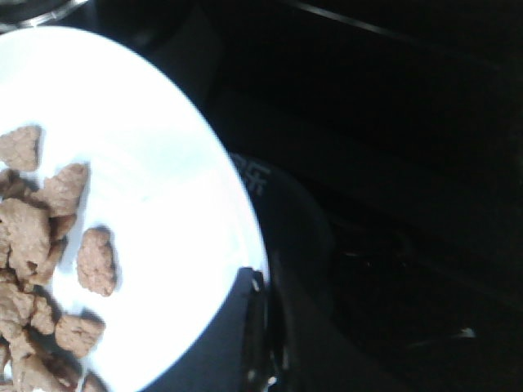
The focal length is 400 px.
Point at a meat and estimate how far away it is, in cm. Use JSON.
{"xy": [95, 269], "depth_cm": 15.0}
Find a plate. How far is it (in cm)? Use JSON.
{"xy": [164, 188], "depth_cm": 13.8}
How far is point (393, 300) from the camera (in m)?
0.192
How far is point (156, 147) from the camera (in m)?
0.134
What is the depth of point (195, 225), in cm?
13.3
